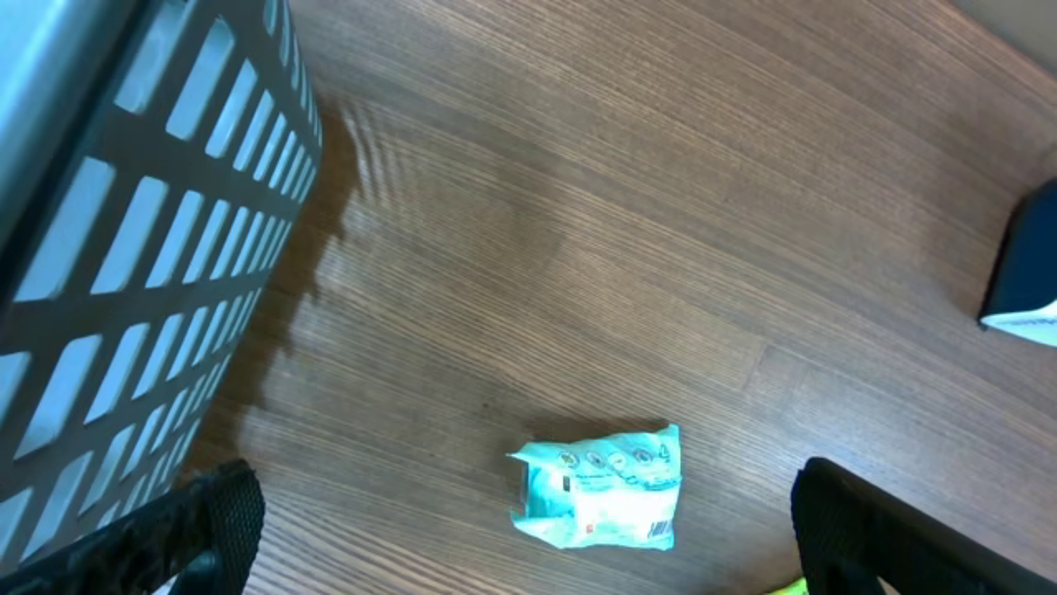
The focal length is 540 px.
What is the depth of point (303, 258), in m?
0.318
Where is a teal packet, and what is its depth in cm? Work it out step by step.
Pixel: (600, 490)
Edge pixels: (523, 494), (679, 487)
Size in the image = √((679 − 523)² + (494 − 487)²) = 156 px
True size ≈ 9.7 cm
Distance from the camera = focal length × true size / size in the image = 540 × 9.7 / 156 = 33.6 cm
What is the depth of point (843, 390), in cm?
38.5
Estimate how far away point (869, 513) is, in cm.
7.3
